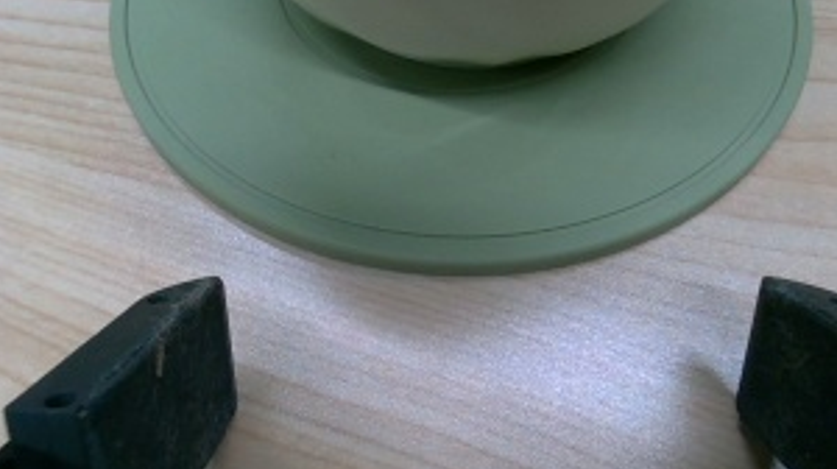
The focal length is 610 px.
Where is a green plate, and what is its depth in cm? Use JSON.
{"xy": [400, 163], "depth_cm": 11.6}
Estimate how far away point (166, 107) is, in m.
0.123
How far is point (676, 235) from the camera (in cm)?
11.4
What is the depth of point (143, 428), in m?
0.065
